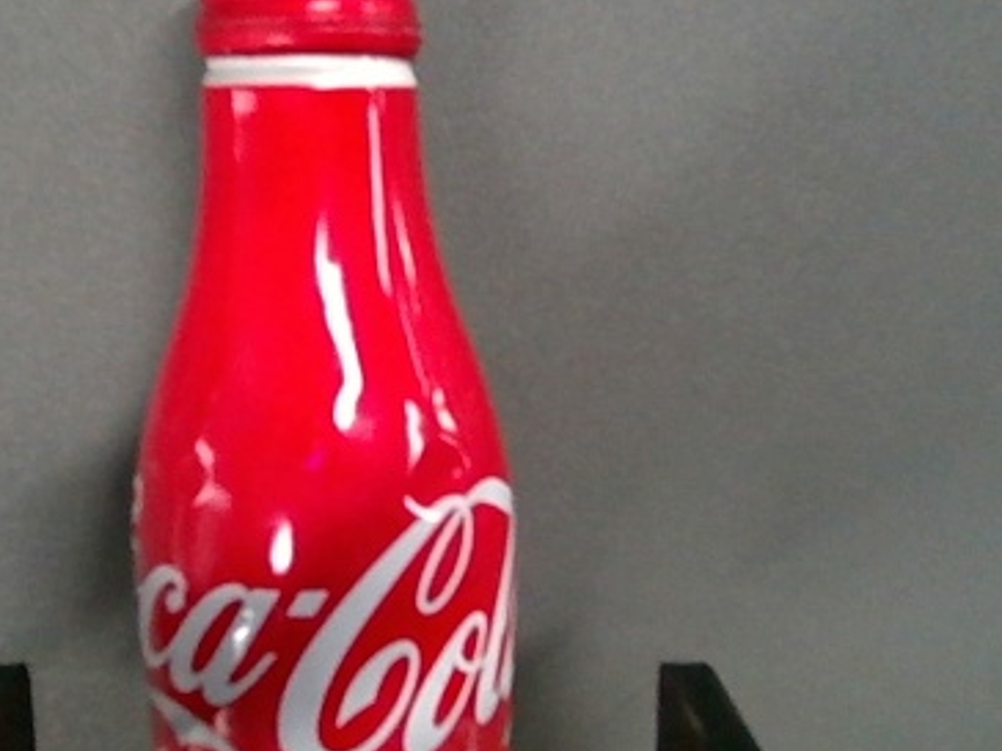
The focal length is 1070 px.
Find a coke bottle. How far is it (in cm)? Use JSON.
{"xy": [326, 568], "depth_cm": 12.0}
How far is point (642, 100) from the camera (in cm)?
17.0
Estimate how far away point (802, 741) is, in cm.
19.9
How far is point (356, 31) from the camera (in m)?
0.124
